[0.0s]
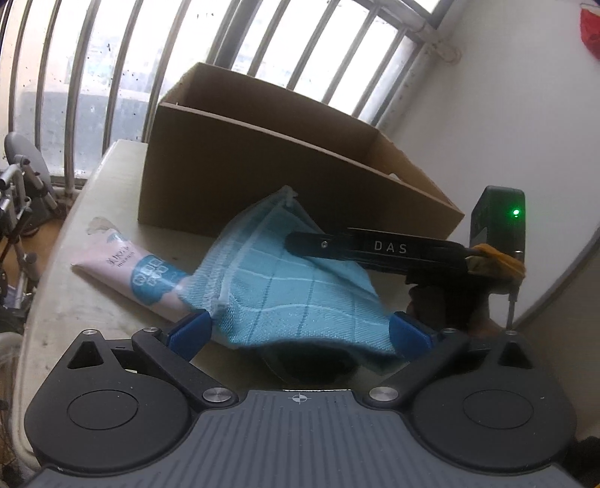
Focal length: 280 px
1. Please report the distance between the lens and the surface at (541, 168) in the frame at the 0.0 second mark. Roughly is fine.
Approximately 45 cm.
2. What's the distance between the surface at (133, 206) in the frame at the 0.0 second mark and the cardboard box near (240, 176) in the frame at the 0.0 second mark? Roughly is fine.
Approximately 12 cm.
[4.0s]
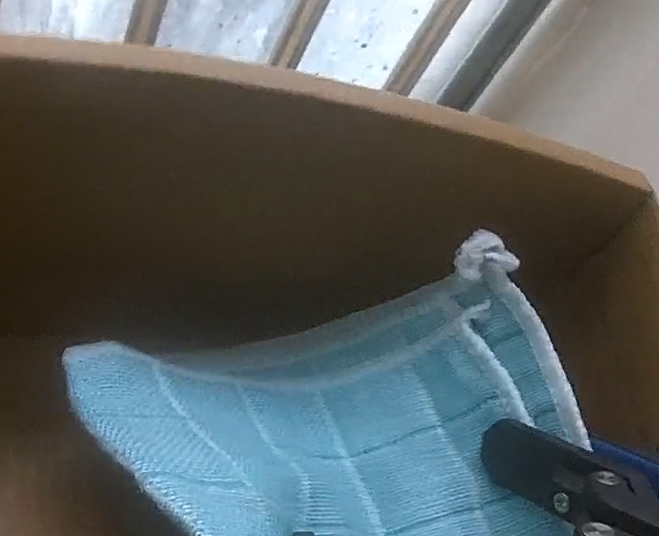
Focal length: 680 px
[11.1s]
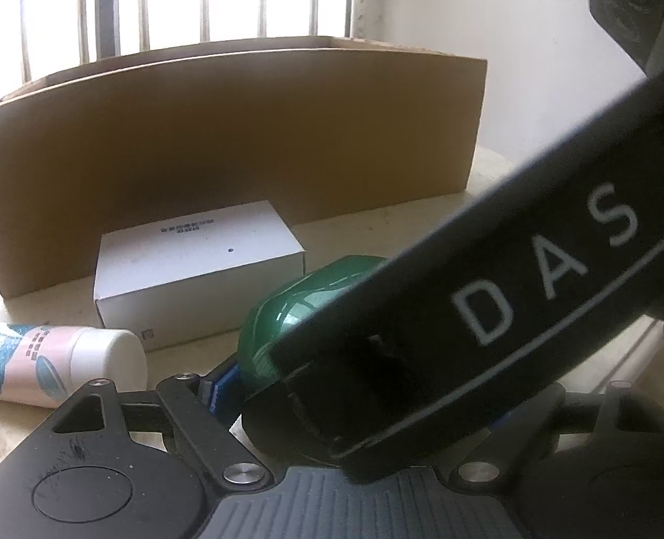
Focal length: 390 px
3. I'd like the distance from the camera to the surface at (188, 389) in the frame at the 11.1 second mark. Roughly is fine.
Approximately 10 cm.
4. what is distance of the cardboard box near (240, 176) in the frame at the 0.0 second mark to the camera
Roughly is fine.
Approximately 24 cm.
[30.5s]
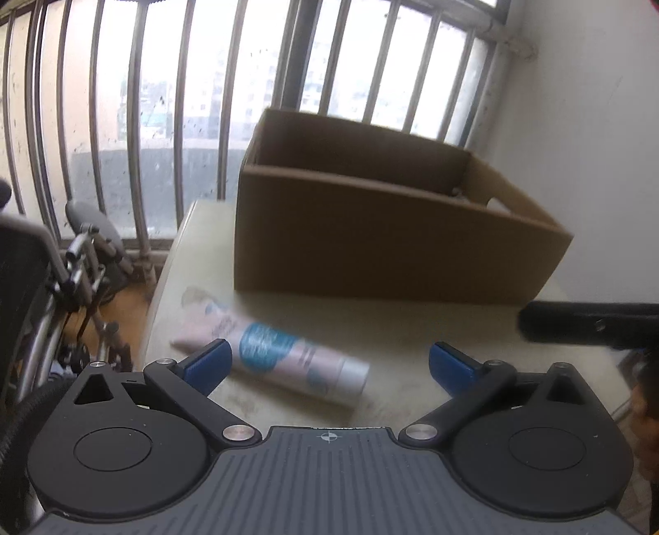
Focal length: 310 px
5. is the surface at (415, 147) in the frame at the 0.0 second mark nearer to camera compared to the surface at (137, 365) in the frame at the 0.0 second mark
No.
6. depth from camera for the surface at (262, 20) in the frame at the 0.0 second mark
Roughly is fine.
Approximately 56 cm.
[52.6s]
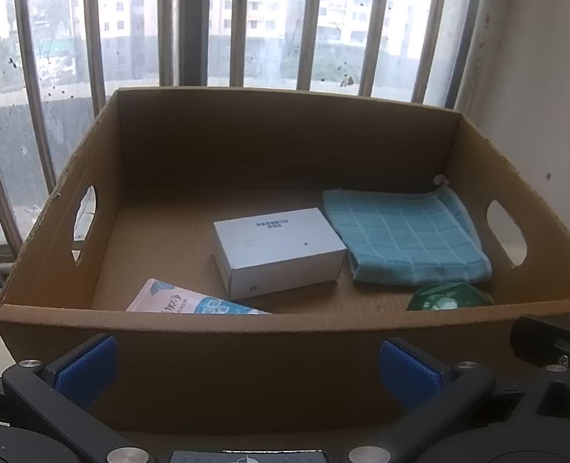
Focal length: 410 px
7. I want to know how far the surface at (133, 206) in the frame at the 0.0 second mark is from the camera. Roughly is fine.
Approximately 25 cm.
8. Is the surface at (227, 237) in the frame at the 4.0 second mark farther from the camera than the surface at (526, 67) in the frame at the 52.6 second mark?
No.
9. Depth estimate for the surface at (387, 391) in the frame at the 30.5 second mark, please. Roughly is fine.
Approximately 21 cm.
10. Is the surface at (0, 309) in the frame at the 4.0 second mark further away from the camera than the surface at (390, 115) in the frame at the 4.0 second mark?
Yes.
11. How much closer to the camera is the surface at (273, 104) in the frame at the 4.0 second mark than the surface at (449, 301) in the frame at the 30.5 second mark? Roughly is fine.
18 cm.
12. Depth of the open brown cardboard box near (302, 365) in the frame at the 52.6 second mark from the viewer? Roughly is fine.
Approximately 19 cm.
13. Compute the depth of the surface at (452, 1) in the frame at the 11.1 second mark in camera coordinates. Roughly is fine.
Approximately 65 cm.
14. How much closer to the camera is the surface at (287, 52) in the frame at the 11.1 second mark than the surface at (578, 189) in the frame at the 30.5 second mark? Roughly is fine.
34 cm.
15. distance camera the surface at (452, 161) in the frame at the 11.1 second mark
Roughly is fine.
Approximately 36 cm.
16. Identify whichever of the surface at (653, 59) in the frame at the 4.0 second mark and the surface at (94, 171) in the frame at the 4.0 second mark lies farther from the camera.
The surface at (653, 59) in the frame at the 4.0 second mark.
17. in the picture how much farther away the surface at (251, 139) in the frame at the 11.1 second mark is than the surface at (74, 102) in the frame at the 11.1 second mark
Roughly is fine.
Approximately 7 cm.
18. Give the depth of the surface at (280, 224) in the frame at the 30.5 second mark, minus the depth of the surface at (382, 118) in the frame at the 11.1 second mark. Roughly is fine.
-7 cm.
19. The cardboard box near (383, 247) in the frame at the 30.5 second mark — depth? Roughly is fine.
Approximately 26 cm.
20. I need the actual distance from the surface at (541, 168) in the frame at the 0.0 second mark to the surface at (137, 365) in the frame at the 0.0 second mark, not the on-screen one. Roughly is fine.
Approximately 73 cm.
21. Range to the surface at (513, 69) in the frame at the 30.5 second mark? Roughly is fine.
Approximately 70 cm.
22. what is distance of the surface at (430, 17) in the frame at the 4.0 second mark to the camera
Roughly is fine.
Approximately 58 cm.
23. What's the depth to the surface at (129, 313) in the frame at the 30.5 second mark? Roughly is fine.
Approximately 72 cm.
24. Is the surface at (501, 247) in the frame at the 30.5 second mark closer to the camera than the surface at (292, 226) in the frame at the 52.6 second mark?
Yes.
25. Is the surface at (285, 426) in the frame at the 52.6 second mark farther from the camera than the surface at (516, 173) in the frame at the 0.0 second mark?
No.
